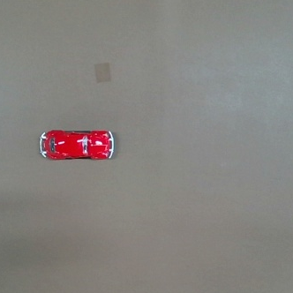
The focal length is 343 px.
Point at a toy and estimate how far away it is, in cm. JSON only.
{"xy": [78, 146], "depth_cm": 53.4}
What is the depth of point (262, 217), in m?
0.578
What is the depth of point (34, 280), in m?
0.596
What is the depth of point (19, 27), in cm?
53.5
